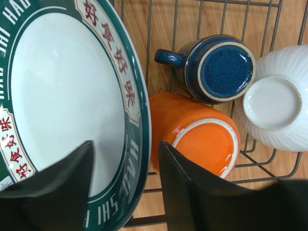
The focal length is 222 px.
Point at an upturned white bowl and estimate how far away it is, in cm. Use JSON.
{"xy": [301, 97], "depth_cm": 20.3}
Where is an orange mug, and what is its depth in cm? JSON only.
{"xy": [195, 133], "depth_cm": 18.7}
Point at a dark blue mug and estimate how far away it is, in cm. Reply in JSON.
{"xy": [218, 70], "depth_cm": 18.8}
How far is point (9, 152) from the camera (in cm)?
20.1
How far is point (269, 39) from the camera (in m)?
0.297
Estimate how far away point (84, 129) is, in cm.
15.5
